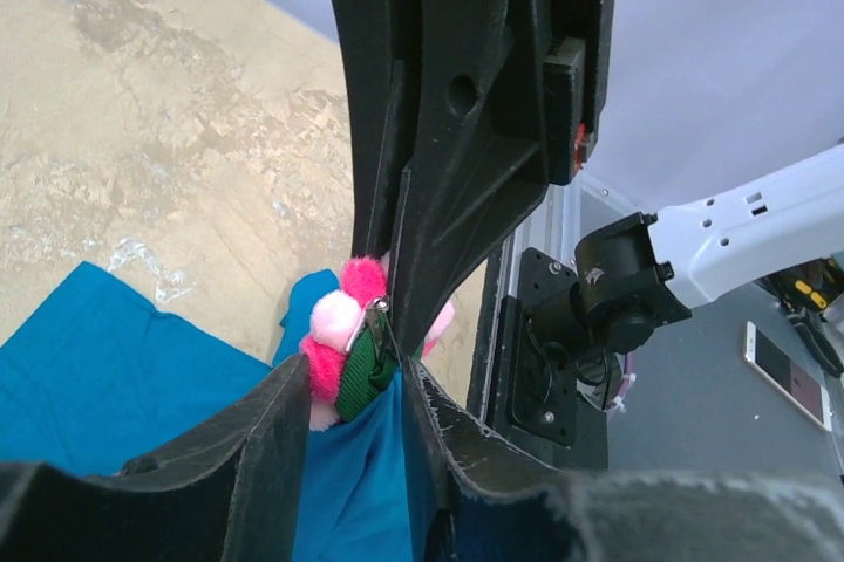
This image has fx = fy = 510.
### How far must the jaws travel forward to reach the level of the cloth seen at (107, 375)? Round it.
8 centimeters along the approach axis.

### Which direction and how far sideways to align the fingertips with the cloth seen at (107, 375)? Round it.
It comes to 16 centimeters left.

